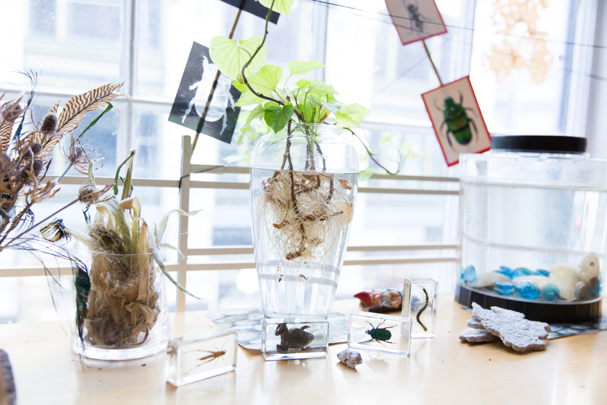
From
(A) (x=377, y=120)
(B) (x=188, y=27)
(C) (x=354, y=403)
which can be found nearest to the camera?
(C) (x=354, y=403)

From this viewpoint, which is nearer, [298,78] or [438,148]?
[298,78]

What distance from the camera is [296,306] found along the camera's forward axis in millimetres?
670

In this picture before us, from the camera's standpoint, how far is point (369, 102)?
1175mm

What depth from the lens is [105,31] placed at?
0.89 meters

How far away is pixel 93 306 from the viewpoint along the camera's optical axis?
1.83 ft

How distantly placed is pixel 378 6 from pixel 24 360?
103 cm

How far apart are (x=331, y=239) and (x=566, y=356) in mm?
399

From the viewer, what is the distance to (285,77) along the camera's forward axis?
3.41ft

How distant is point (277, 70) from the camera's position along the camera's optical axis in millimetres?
669

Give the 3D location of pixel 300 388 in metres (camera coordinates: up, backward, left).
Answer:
(-0.22, -0.53, 0.00)

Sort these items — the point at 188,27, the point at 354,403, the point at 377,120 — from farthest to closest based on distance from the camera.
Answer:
the point at 377,120
the point at 188,27
the point at 354,403

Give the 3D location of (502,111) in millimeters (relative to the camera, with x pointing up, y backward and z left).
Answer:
(270, -1336, -594)

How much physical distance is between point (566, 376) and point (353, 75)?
809mm

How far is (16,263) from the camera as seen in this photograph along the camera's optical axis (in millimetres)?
890

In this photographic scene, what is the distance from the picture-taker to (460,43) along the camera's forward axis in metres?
1.23

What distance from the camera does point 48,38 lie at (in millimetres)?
847

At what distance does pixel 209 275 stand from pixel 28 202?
1.96ft

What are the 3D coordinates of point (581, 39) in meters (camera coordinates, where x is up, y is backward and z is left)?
(0.48, -1.32, -0.82)

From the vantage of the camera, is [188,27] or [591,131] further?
[591,131]

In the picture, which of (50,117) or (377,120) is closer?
(50,117)

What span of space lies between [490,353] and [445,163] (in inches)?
29.9

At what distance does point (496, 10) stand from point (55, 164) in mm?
1153
